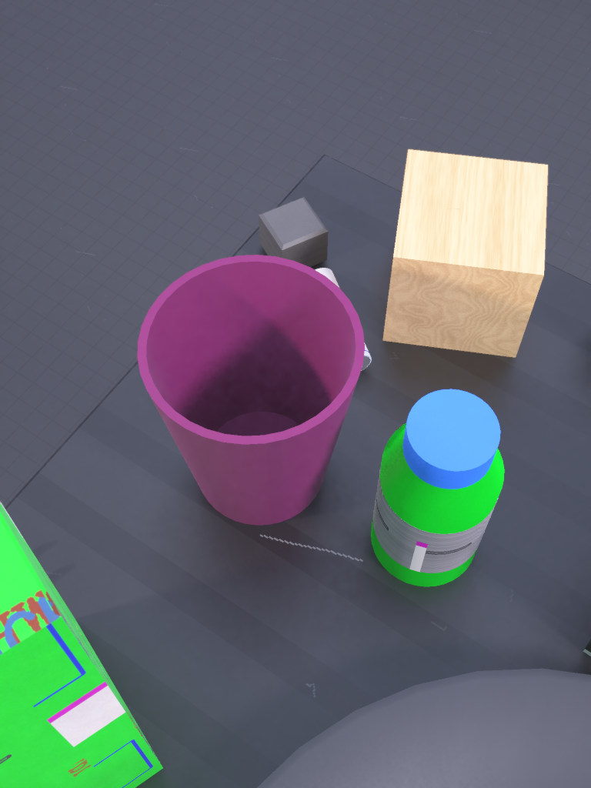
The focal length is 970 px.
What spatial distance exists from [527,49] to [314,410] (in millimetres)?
1433

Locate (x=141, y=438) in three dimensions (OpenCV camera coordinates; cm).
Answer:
(-6.5, 1.9, 41.0)

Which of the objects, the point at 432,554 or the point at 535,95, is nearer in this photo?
the point at 432,554

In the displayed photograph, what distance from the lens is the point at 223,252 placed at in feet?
4.662

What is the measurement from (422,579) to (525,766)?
75mm

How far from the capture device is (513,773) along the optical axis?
33.0cm

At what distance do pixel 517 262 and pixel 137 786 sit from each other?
0.240m

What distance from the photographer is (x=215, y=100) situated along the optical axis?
1.583 m

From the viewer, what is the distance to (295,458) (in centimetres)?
32.7

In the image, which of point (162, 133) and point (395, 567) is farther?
point (162, 133)

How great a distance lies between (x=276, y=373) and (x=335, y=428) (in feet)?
0.216

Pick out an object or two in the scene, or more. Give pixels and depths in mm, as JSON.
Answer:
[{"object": "bottle", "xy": [437, 488], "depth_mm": 316}, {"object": "cup", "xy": [253, 379], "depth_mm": 395}]

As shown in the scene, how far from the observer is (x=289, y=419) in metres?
0.410

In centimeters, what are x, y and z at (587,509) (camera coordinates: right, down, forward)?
(11.8, 4.6, 39.3)

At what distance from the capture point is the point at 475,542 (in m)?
0.351

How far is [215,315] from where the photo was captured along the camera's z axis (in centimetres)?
36.0

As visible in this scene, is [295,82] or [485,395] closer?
[485,395]

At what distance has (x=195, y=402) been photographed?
1.251 feet
